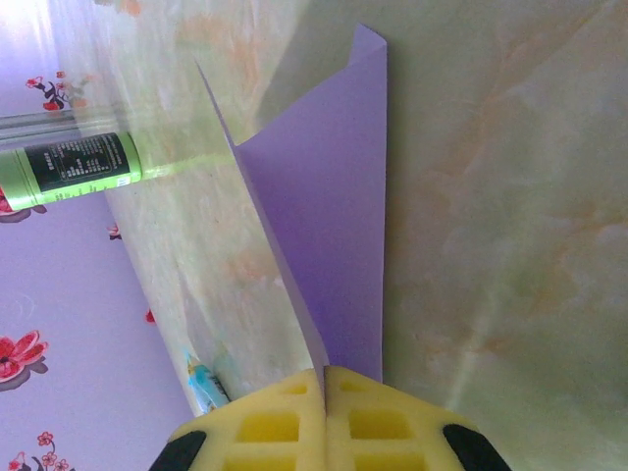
Which of the two, pixel 19,89 or pixel 140,119, is further from the camera?
pixel 19,89
please estimate depth for pixel 336,89
I need it in metres.
0.111 meters
Estimate the distance from the camera to pixel 448,307. I need it in metres.
0.108 meters
What depth does the camera see pixel 473,246 at? I need it in metres.
0.095 meters
In terms of distance from the camera, does pixel 294,194 exceed pixel 392,84?
yes
What is the distance between pixel 392,84 and pixel 294,194, measured point to point? I need it in metres.
0.051 meters
